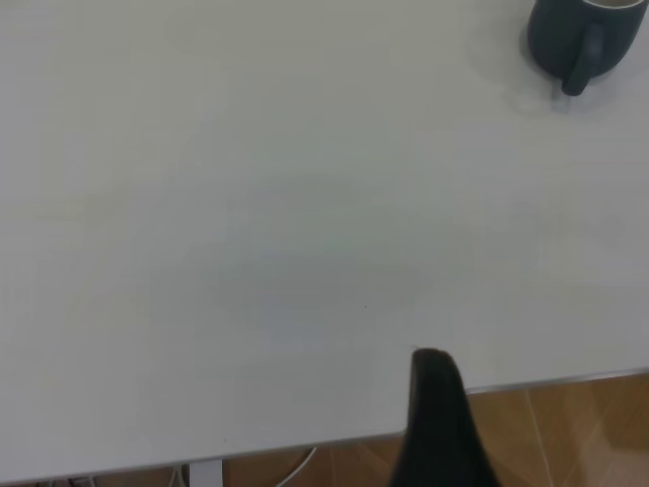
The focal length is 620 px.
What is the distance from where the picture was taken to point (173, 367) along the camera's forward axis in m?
0.452

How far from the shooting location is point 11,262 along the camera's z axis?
19.12 inches

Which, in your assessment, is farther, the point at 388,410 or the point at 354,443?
the point at 354,443

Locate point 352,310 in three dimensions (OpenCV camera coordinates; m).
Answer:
(0.016, 0.045, 0.467)

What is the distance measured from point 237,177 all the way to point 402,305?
17.3 centimetres

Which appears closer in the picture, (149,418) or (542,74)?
(149,418)

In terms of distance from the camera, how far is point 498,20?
581 millimetres

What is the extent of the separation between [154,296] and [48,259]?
91mm

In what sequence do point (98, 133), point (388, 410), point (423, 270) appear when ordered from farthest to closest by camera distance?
point (98, 133)
point (423, 270)
point (388, 410)

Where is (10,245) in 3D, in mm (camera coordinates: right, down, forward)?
(-251, -5, 492)

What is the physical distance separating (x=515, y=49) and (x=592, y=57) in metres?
0.094

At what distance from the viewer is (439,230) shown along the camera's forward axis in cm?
49.3

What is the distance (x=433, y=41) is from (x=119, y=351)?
0.381 m

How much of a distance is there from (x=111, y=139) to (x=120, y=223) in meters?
0.081

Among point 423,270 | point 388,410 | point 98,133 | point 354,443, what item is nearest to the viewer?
point 388,410

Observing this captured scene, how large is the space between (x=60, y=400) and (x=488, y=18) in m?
0.486

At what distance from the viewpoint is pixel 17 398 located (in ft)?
1.457

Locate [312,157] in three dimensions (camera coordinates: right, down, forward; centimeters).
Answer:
(-1.6, -7.9, 52.2)

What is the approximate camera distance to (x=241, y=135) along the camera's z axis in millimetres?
531

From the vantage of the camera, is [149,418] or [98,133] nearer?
[149,418]

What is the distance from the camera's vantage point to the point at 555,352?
453 millimetres

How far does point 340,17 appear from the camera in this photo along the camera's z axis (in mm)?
584

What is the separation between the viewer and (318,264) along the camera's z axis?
0.483 meters
